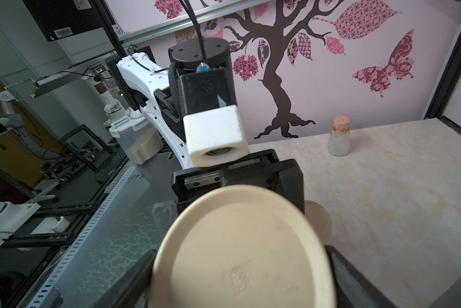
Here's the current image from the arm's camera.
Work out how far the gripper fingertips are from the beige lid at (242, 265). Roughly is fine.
2 centimetres

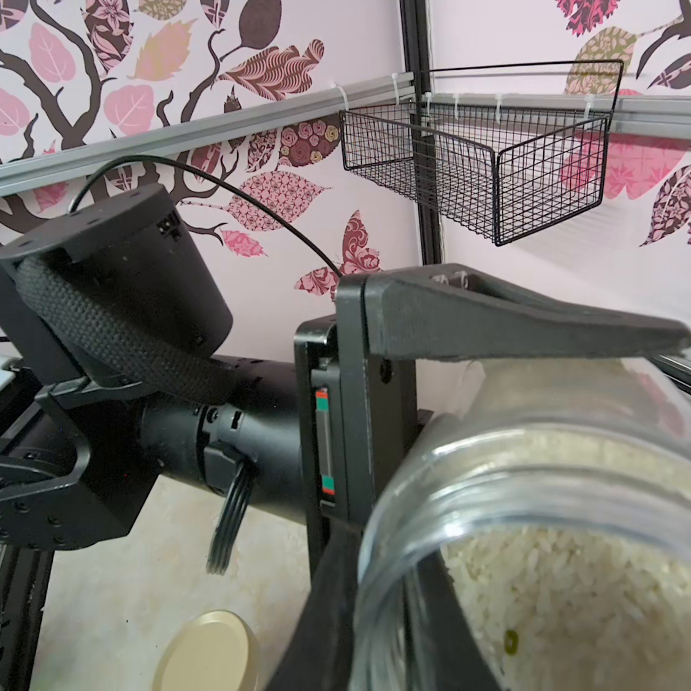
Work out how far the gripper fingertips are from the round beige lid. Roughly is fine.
36 centimetres

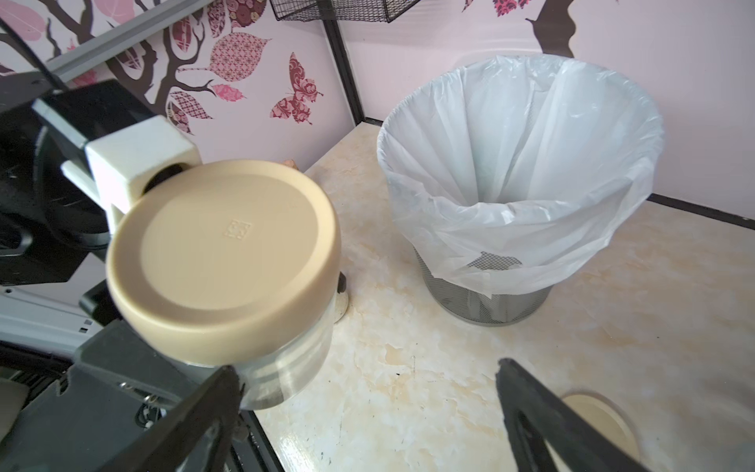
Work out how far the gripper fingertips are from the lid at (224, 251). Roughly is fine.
7 centimetres

